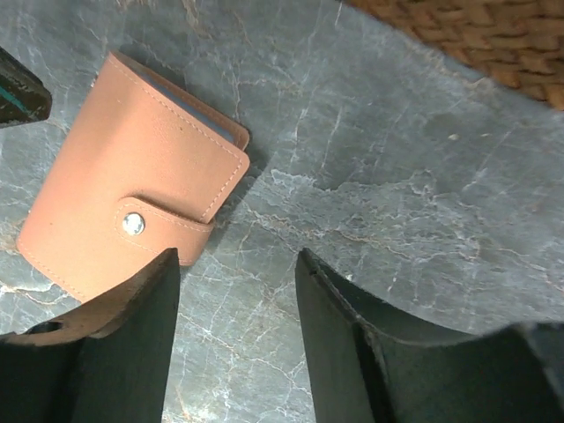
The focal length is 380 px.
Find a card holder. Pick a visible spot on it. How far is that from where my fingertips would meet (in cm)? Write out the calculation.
Where the fingertips would meet: pixel (237, 255), depth ≈ 15.0 cm
Card holder: pixel (151, 166), depth ≈ 15.6 cm
Ahead = object depth − fingertip depth = 15.6 − 15.0 = 0.6 cm
Right of the fingertips ≈ -3.5 cm
Down from the fingertips ≈ -3.5 cm
Total distance = √(ahead² + right² + down²) = √(0.6² + (-3.5)² + (-3.5)²) = 5.0 cm
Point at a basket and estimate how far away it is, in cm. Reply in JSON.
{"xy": [540, 43], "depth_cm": 10.8}
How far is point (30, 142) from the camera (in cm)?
19.2
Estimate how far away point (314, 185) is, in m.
0.171
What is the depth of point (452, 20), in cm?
11.8
